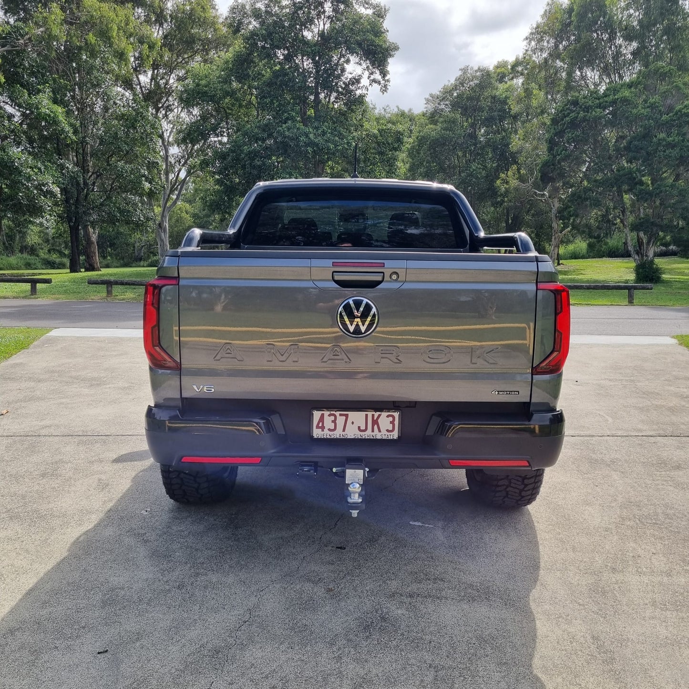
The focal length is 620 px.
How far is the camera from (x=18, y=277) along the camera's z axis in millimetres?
21047

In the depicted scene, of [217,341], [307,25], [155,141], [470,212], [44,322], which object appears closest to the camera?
[217,341]

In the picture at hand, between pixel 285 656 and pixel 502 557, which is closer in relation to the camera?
pixel 285 656

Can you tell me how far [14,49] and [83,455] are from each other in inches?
942

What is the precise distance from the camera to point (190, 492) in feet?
12.6

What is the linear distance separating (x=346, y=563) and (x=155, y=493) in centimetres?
158

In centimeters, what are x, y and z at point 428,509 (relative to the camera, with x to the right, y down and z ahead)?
(53, 105, 398)

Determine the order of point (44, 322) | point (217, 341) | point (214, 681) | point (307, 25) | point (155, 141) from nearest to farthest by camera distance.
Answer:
point (214, 681) → point (217, 341) → point (44, 322) → point (307, 25) → point (155, 141)

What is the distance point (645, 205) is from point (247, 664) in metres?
31.8

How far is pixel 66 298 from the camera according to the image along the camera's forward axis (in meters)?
18.9

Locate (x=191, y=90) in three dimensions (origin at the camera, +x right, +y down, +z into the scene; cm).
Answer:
(-673, -1121, 2755)

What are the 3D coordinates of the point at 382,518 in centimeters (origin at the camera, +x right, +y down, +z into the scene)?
(23, 107, 385)

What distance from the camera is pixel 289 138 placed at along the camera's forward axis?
2333 centimetres

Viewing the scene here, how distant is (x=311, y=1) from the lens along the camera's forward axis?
941 inches

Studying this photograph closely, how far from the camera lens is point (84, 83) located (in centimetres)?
2752

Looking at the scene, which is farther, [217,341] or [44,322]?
[44,322]

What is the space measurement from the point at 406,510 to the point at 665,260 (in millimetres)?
48911

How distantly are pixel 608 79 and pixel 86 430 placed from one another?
38931mm

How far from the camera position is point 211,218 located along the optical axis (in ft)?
160

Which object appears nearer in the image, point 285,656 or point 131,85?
point 285,656

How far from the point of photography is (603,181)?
29.1 meters

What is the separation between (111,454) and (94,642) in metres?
2.56

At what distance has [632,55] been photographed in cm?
3509
